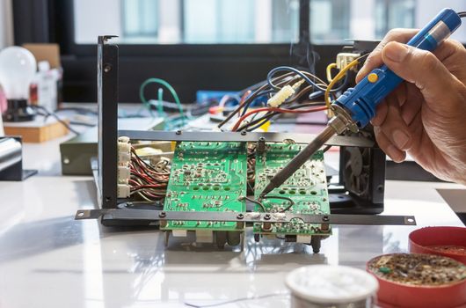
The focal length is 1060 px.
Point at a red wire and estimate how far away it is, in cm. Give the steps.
Pixel: (278, 111)
Endpoints: (231, 128), (326, 106)
Apparent span = √((326 - 231)² + (128 - 106)²) = 98 px
Physical span ≈ 8.5 cm
Depth = focal length · physical span / apparent span = 1060 · 8.5 / 98 = 91.9 cm
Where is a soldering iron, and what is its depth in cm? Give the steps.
Pixel: (367, 95)
Endpoints: (262, 195), (455, 12)
Apparent span = √((455 - 262)² + (195 - 12)²) = 266 px
Physical span ≈ 20.8 cm
Depth = focal length · physical span / apparent span = 1060 · 20.8 / 266 = 82.9 cm
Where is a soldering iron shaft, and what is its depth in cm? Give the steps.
Pixel: (299, 160)
Endpoints: (260, 195), (332, 128)
Apparent span = √((332 - 260)² + (195 - 128)²) = 98 px
Physical span ≈ 7.7 cm
Depth = focal length · physical span / apparent span = 1060 · 7.7 / 98 = 83.3 cm
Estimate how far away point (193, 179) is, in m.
0.866
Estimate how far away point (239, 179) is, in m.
0.866
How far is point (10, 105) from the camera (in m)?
1.325
